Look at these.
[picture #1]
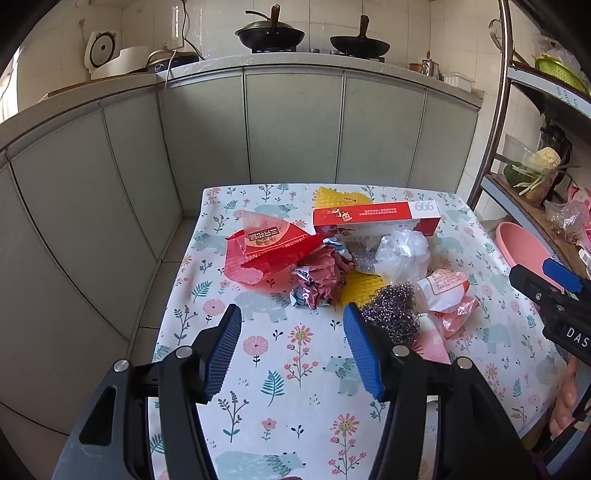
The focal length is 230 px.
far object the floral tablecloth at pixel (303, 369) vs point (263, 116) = point (263, 116)
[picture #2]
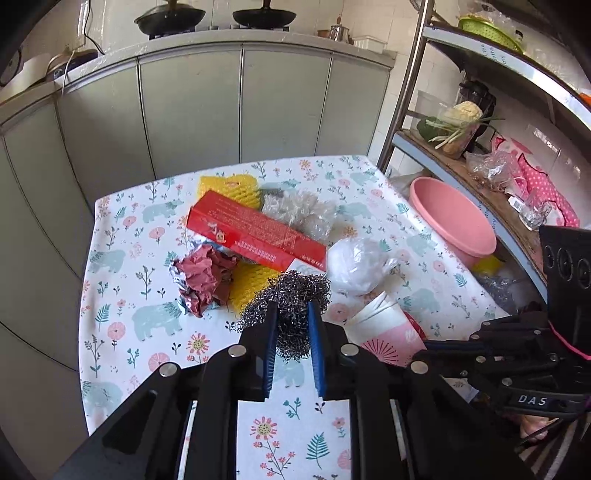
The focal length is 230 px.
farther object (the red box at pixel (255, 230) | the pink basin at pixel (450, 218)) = pink basin
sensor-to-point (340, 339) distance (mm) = 89
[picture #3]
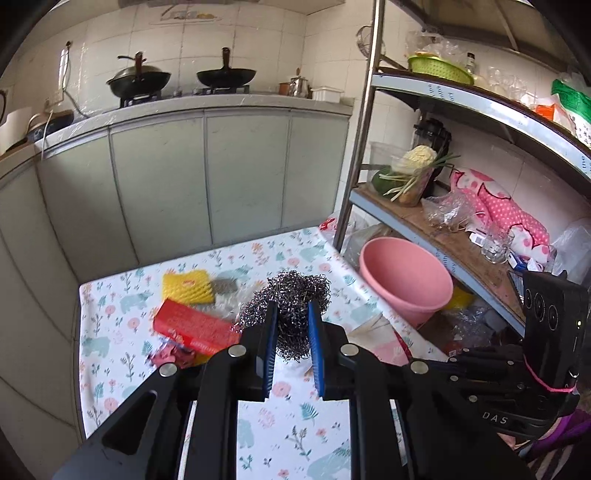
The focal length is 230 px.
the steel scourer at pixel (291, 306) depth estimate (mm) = 132
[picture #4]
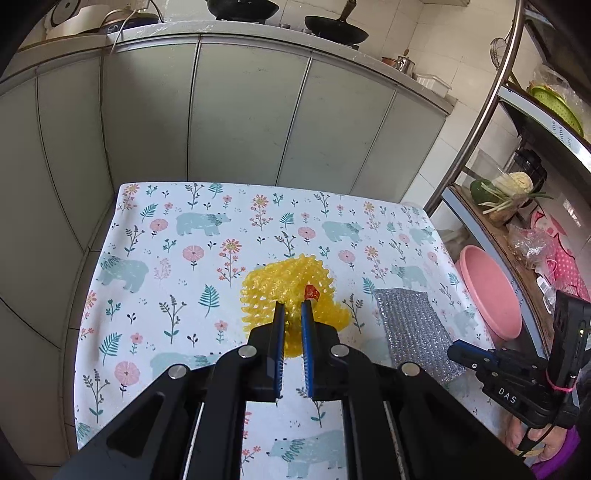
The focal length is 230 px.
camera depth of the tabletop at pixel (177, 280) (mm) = 195
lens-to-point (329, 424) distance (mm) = 144
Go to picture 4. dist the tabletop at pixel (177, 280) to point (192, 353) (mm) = 72
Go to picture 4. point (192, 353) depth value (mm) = 157
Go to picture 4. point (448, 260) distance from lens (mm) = 324
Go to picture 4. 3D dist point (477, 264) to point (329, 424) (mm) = 489
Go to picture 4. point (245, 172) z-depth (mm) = 921
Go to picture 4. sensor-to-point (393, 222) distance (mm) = 356
